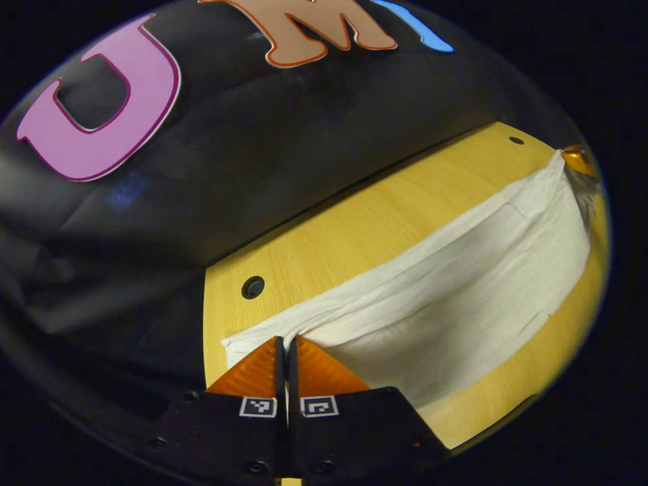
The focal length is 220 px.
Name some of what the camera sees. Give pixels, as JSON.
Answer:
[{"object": "yellow wooden table", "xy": [367, 223]}]

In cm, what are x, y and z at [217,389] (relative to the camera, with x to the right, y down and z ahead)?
(-4.2, 7.3, 6.4)

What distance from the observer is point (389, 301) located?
0.148 meters

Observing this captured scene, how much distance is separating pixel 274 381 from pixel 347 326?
3.04 inches

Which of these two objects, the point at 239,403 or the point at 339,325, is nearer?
the point at 239,403

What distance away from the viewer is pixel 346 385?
79 millimetres

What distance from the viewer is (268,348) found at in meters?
0.111

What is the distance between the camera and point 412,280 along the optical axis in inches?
5.90

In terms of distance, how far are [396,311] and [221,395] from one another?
13.0 cm

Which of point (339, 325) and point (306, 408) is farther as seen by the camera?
point (339, 325)

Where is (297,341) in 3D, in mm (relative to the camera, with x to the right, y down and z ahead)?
(-15, 71, 123)

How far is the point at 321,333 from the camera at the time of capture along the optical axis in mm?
144

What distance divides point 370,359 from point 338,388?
71 mm

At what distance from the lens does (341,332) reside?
0.477ft

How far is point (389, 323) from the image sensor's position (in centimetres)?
14.7

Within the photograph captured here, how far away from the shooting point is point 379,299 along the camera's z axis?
14.8 centimetres

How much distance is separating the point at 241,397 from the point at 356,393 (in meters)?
0.045
